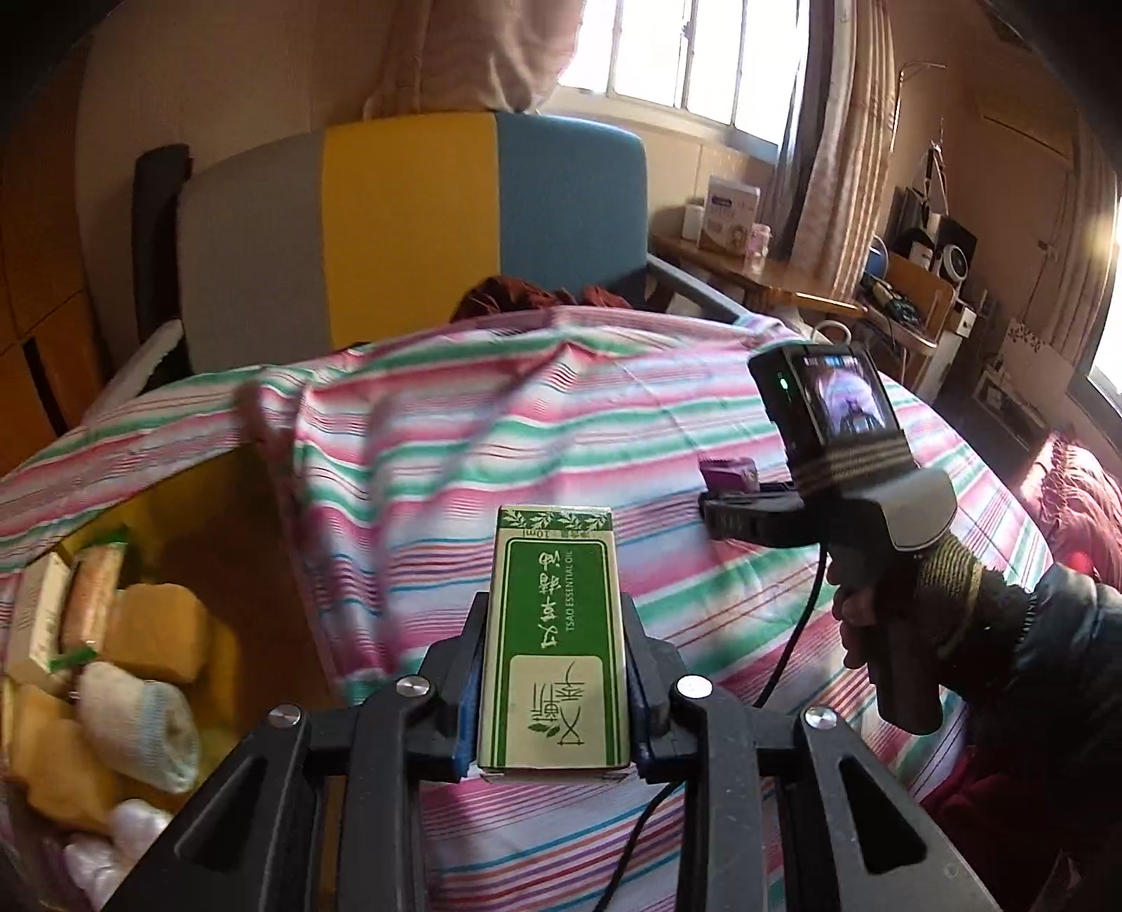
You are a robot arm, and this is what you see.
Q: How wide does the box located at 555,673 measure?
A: I'd put it at 3.0 cm.
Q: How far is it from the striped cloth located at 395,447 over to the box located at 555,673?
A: Roughly 27.2 cm in a straight line.
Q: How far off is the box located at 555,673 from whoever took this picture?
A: Its depth is about 8.4 cm.
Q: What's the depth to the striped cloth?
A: I'd say 31.7 cm.
